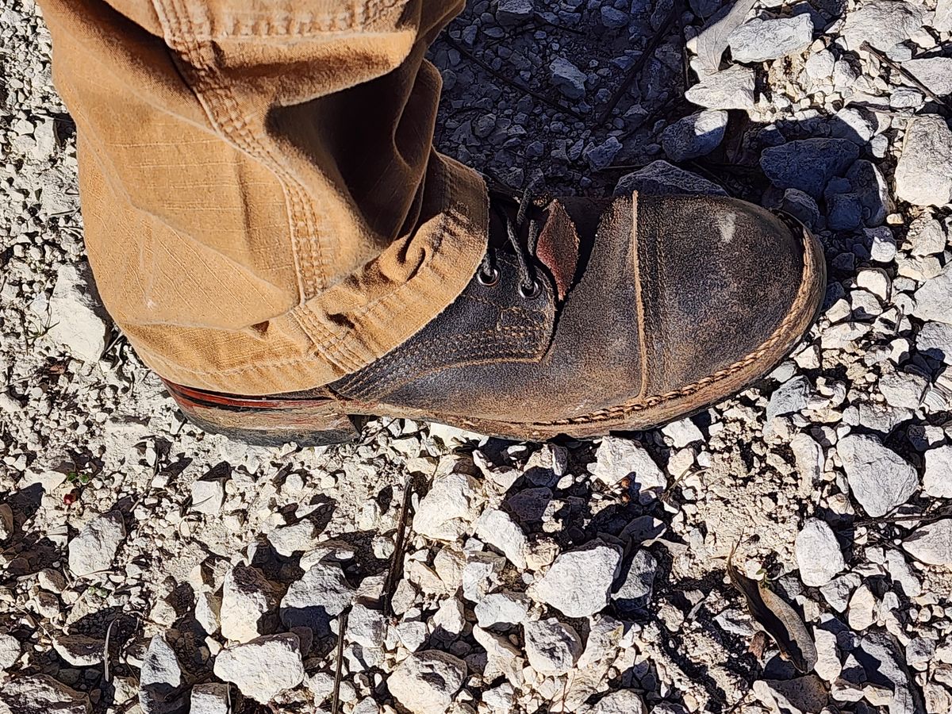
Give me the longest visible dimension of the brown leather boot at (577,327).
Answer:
288 mm
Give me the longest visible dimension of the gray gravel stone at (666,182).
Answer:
56 mm
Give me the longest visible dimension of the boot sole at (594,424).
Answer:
283 mm
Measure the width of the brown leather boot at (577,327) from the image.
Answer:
106 mm
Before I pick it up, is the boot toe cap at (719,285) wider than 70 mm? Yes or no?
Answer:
Yes
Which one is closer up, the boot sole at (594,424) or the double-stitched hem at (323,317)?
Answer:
The double-stitched hem
